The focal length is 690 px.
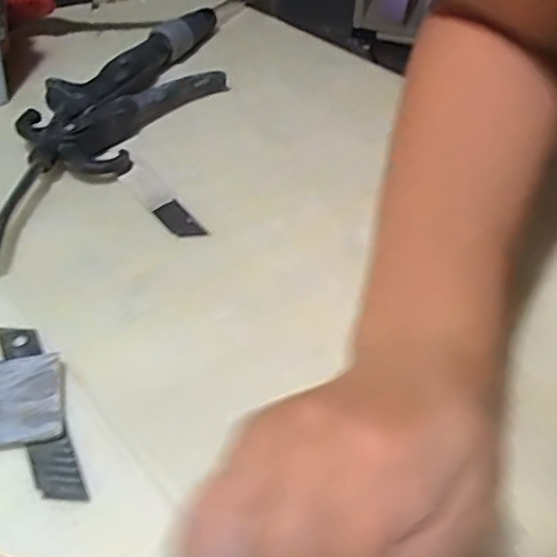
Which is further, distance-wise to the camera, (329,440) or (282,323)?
(282,323)

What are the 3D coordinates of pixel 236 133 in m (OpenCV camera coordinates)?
(-0.028, -0.098, 0.463)

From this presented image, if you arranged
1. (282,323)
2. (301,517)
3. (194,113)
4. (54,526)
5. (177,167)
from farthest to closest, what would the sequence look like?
1. (194,113)
2. (177,167)
3. (282,323)
4. (54,526)
5. (301,517)

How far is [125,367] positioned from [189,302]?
48mm

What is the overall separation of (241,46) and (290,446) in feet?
1.42

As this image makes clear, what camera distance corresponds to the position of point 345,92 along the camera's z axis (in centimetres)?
50.0

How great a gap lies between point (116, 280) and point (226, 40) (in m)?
0.29

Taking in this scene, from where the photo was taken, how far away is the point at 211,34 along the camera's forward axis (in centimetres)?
56.3

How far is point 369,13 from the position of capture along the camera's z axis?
1.85 metres

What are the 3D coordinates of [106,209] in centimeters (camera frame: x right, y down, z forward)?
(-10.0, -4.0, 39.3)

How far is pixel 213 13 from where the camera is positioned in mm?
565

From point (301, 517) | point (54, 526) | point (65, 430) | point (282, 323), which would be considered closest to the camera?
point (301, 517)

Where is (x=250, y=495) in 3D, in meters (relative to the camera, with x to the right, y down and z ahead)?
(-0.008, 0.059, 0.194)

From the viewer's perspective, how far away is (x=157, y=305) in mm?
340

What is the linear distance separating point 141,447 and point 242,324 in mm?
79

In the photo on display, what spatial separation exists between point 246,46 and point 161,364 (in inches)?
13.16

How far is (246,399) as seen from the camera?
0.980ft

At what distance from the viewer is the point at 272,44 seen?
21.84 inches

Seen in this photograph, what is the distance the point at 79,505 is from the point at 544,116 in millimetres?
244

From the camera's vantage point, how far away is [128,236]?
0.38 m

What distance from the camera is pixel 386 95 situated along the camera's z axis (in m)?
0.49

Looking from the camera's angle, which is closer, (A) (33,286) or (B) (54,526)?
(B) (54,526)

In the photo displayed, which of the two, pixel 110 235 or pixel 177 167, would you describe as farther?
pixel 177 167
